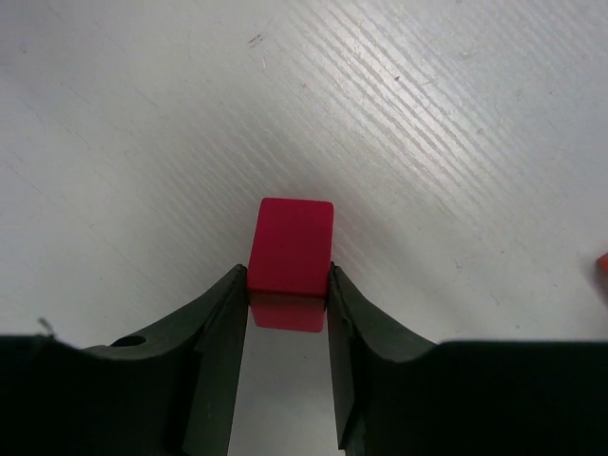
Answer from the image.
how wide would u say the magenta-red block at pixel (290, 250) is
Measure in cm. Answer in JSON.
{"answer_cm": 2.9}

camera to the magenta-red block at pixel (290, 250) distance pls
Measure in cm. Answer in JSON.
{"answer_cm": 14.0}

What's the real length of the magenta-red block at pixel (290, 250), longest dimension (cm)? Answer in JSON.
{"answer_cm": 5.6}

